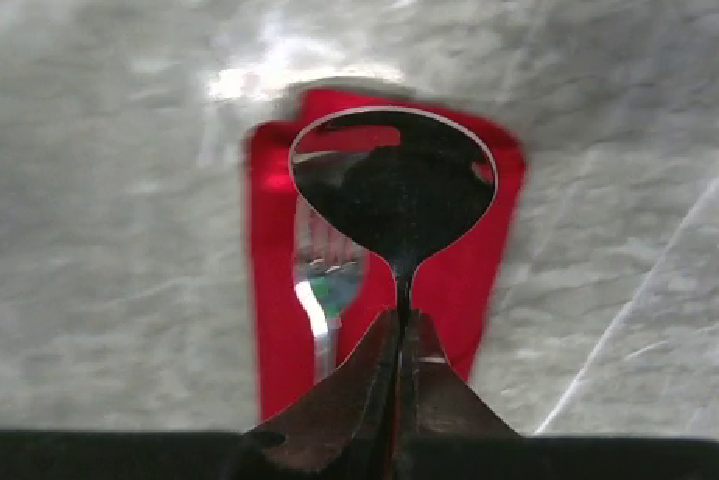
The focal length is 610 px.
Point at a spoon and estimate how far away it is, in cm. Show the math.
Location: (399, 178)
Endpoints: (343, 234), (470, 132)
Span in pixels = sqrt((470 - 343)^2 + (234 - 132)^2) = 163 px
Physical span: about 3.3 cm
Depth = focal length * physical span / span in pixels = 610 * 3.3 / 163 = 12.3 cm
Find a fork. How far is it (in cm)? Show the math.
Location: (329, 261)
Endpoints: (294, 289), (358, 289)
Span in pixels = 358 - 294 = 64 px
Physical span: about 2.3 cm
Depth = focal length * physical span / span in pixels = 610 * 2.3 / 64 = 21.9 cm
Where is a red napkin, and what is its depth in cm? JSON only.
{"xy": [453, 284], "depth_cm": 21.1}
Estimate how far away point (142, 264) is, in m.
0.235
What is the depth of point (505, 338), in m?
0.239
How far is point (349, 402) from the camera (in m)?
0.091
